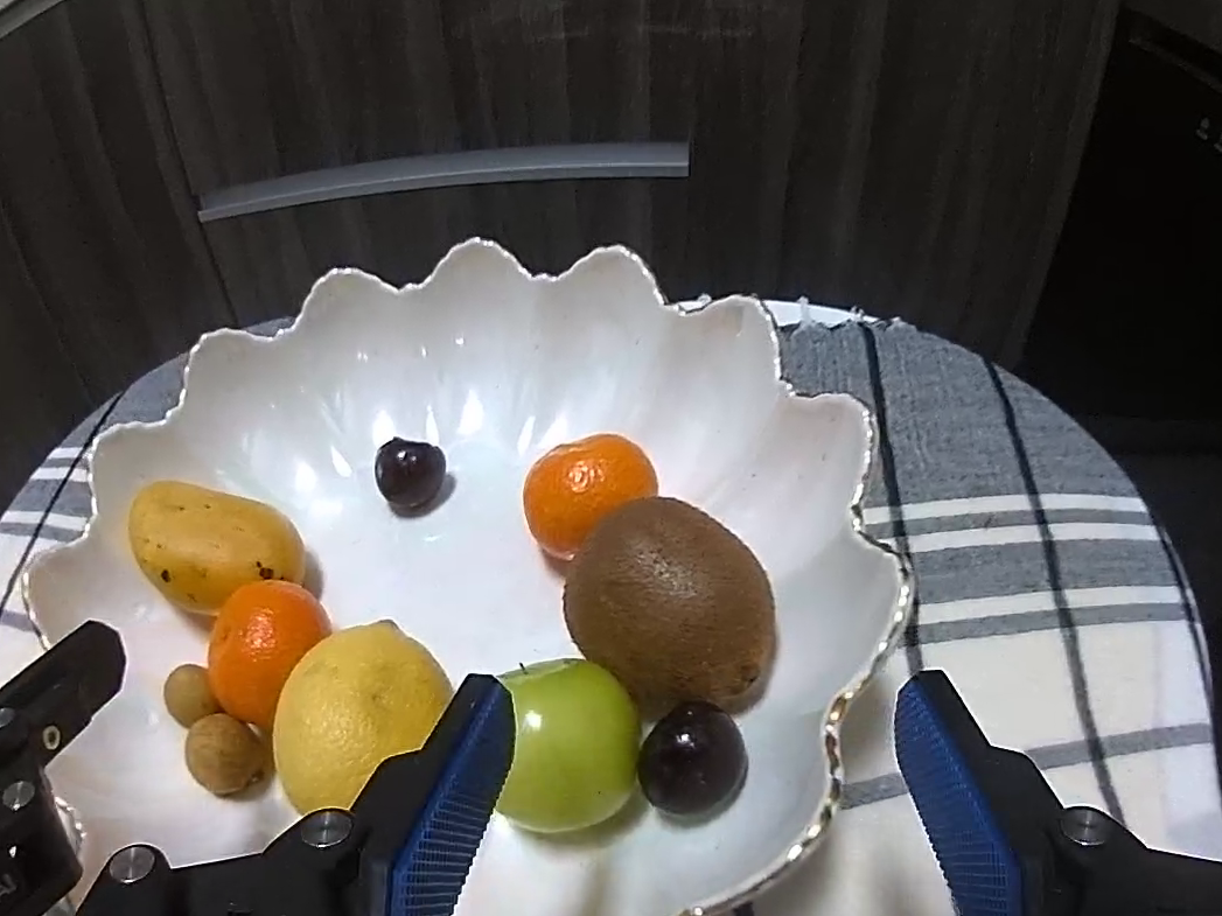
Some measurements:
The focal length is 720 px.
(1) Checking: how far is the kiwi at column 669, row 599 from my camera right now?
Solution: About 7.3 inches.
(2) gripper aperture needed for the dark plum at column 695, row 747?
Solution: About 1.1 inches.
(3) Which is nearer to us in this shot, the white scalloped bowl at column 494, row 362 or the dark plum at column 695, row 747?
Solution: The dark plum.
